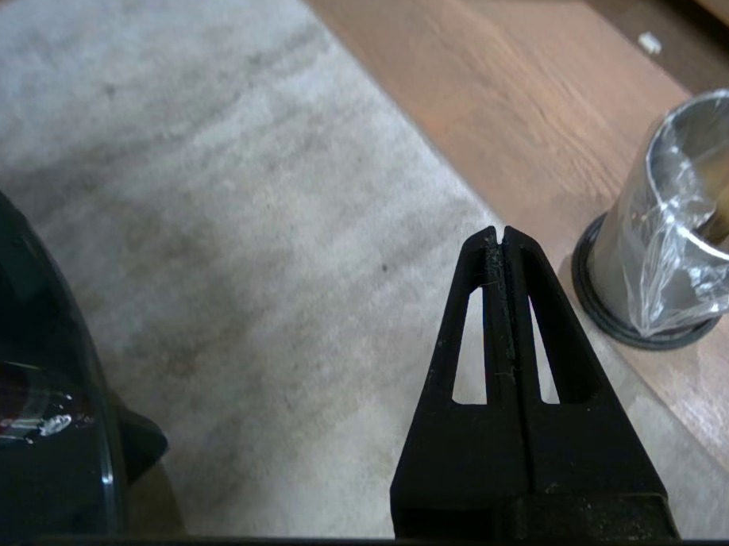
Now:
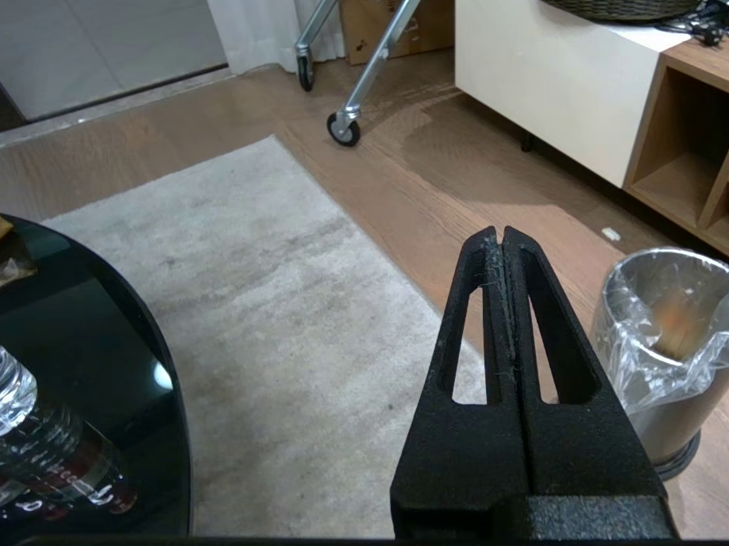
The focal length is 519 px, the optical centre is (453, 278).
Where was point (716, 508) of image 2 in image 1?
out of view
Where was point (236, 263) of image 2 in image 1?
[189, 90]
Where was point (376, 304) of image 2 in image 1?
[362, 142]
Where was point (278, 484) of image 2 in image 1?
[269, 354]
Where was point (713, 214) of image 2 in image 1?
out of view
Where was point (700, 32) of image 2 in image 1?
out of view
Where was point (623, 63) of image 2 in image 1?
out of view
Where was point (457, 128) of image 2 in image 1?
out of view
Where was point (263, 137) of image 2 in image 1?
out of view
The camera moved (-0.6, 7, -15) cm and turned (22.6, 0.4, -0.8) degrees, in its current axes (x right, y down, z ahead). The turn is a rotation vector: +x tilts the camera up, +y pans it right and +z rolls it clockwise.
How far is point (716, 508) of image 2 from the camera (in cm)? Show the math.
Match in image 1: out of view, so can't triangulate
Depth ≈ 78.6 cm
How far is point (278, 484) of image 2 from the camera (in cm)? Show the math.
Match in image 1: (269, 354)
Lens distortion: small
With the camera's turn undone = (269, 354) rotated by (-22.6, -0.4, 0.8) degrees = (234, 586)
Disparity in y = 586 - 484 = 102 px
Pixels from centre = 586 - 278 = 308 px
Depth = (focal length * move down - pixels from centre * move ahead) / disparity = (519 * 7 - 308 * (-15)) / 102 = (3633 - (-4620)) / 102 = 8253 / 102 = 80.9 cm
